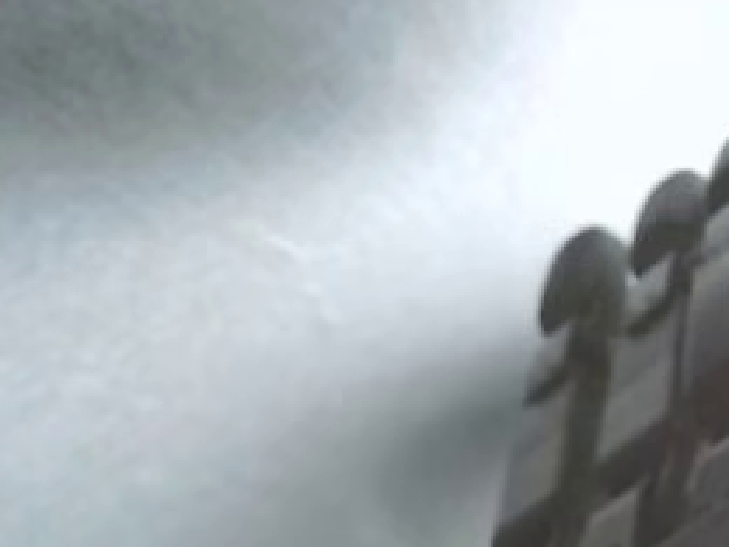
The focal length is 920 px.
For the spot at pixel (x=385, y=444) and the spot at pixel (x=545, y=29), whose distance to the camera is larger?
=> That's the spot at pixel (x=385, y=444).
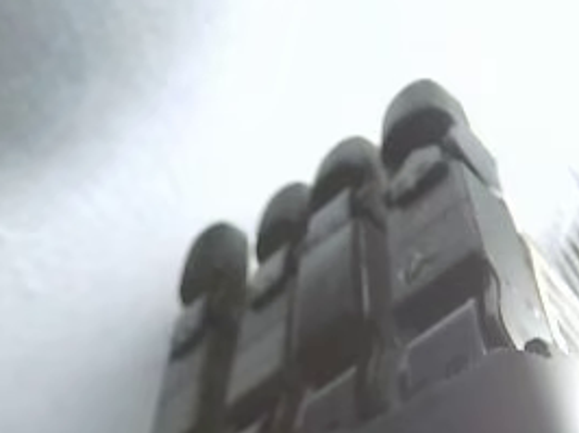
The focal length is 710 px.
For the spot at pixel (x=107, y=129) and the spot at pixel (x=51, y=370), whose distance to the camera is larger?
=> That's the spot at pixel (x=51, y=370).
